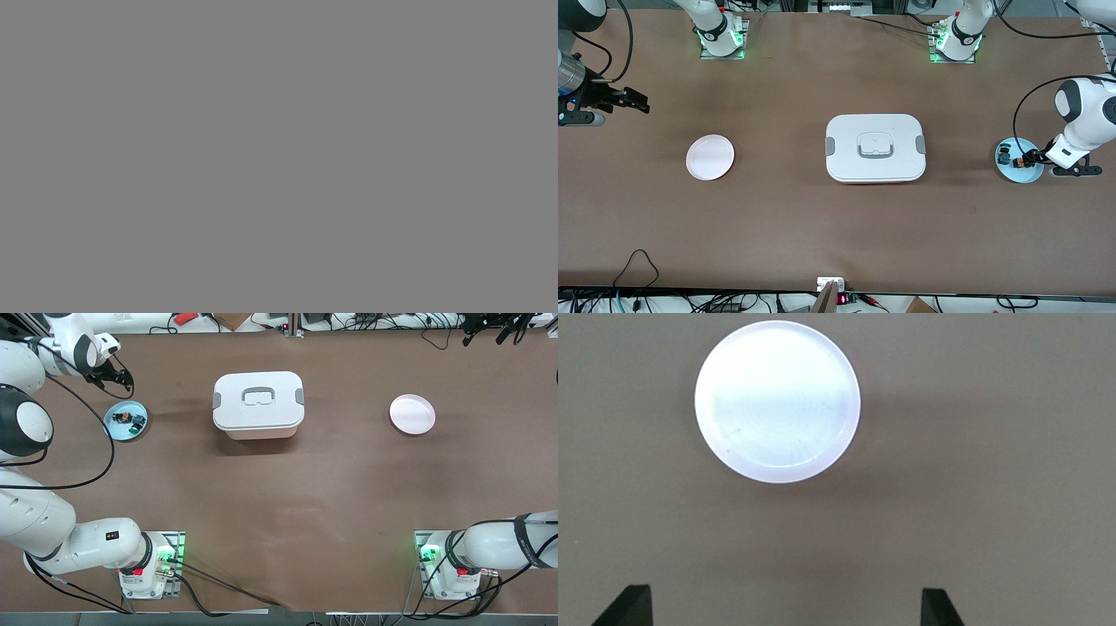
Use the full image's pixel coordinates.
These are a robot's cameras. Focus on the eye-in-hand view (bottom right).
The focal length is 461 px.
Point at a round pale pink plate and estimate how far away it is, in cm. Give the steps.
Location: (779, 401)
Opposite edges: (695, 401), (860, 401)
Size in the image = 860 - 695 = 165 px
Physical size ≈ 18.4 cm
Distance from the camera = focal length · physical size / size in the image = 461 · 18.4 / 165 = 51.4 cm
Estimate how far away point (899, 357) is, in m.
0.518
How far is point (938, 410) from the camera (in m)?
0.533
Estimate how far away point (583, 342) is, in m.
0.512
